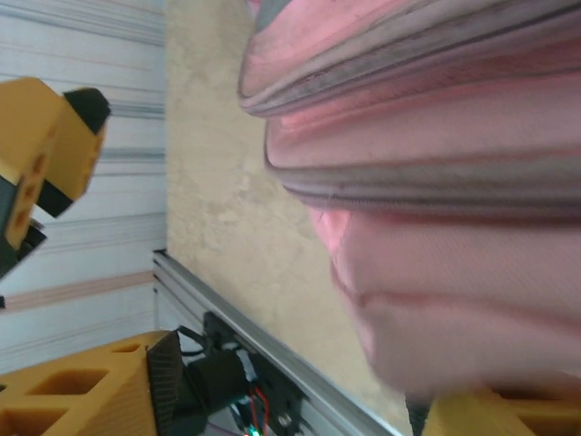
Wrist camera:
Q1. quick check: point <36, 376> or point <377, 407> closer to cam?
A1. Point <36, 376>

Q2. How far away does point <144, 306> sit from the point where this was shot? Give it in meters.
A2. 0.669 m

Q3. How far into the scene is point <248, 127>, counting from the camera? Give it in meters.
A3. 0.388 m

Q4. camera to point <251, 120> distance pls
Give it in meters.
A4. 0.384 m

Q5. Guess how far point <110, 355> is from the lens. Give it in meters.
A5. 0.076 m

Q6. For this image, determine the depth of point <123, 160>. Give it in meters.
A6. 0.586 m

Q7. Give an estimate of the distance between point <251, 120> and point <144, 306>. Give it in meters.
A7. 0.455 m

